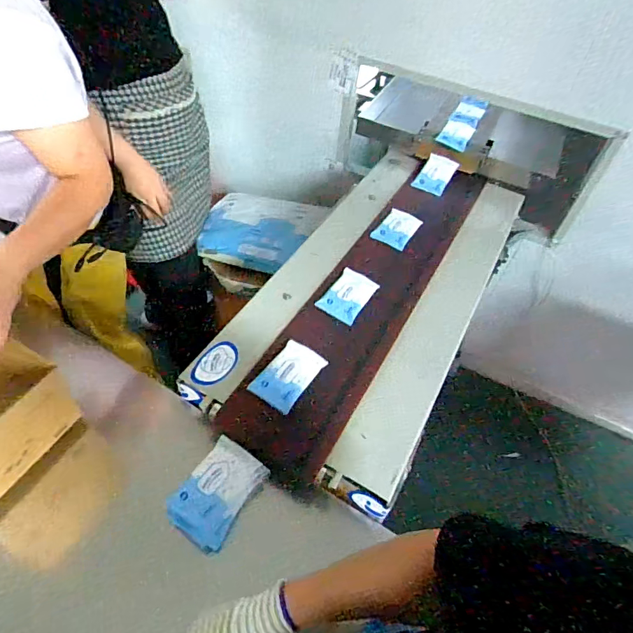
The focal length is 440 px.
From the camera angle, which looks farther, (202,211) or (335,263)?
(202,211)

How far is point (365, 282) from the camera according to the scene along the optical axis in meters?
1.10

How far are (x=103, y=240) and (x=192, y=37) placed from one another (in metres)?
1.00

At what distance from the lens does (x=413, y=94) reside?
1752 mm

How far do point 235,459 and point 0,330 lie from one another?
42.9cm

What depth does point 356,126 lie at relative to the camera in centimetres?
182.8

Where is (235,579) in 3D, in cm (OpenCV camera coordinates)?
(-14.8, 48.4, 81.0)

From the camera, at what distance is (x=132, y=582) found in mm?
805

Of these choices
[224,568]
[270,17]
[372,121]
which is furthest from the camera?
[372,121]

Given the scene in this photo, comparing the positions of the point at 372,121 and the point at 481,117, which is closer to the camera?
the point at 372,121

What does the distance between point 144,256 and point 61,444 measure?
642mm

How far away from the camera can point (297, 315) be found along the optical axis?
1012 mm

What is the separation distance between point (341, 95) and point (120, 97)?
86.1 cm

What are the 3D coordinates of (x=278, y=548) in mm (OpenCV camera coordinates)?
(-71, 437, 830)

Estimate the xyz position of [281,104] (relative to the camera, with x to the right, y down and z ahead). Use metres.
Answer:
(-0.134, -0.817, 1.697)

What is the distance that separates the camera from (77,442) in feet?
2.89

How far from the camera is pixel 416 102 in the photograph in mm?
1766

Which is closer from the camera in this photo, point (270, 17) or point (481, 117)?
point (270, 17)

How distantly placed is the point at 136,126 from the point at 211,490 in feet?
3.19

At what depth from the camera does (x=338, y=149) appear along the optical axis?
5.963 ft

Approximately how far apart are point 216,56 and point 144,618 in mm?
1754

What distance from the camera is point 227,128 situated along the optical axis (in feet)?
5.88

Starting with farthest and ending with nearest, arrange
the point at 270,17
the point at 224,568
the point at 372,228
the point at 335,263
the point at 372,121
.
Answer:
the point at 372,121 > the point at 270,17 > the point at 372,228 > the point at 335,263 > the point at 224,568
